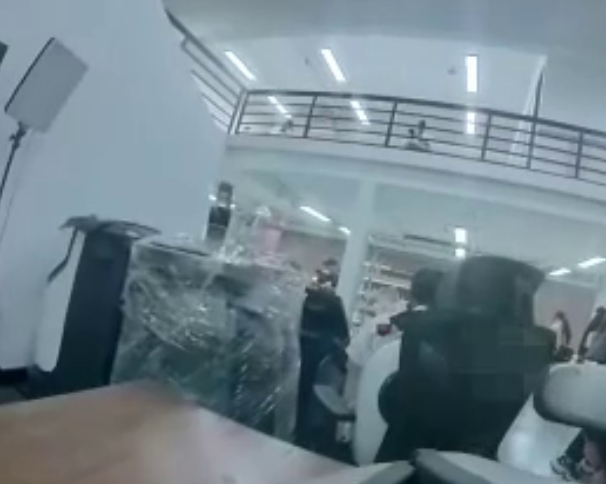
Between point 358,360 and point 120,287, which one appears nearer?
point 358,360

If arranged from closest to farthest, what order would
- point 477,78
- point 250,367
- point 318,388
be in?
point 318,388 < point 250,367 < point 477,78

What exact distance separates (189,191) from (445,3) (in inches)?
169.42

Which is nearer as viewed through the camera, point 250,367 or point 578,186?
point 250,367

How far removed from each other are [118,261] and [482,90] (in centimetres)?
676.9

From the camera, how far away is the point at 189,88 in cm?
278.7

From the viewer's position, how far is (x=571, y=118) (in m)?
3.90

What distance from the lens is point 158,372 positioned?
1.20 meters

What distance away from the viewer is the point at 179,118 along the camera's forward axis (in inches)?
109.51

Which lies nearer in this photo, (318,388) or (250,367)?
(318,388)

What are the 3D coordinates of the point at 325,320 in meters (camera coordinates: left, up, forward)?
(-0.118, -0.450, 2.027)

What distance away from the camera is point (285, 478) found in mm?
463

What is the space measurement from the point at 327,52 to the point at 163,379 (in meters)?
6.95

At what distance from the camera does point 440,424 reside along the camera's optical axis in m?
0.75

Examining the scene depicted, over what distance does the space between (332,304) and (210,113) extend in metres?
1.98

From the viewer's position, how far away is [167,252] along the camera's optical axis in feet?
4.15

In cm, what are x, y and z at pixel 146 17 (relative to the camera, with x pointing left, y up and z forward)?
(110.3, 148.8, 226.7)

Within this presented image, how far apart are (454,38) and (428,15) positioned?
0.51m

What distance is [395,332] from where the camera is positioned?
1.10m

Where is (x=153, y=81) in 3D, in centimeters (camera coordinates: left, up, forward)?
(107.3, 111.9, 248.2)

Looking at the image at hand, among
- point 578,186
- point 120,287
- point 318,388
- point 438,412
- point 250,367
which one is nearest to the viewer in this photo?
point 438,412

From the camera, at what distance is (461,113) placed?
4.47 meters

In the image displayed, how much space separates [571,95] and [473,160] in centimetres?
207.5
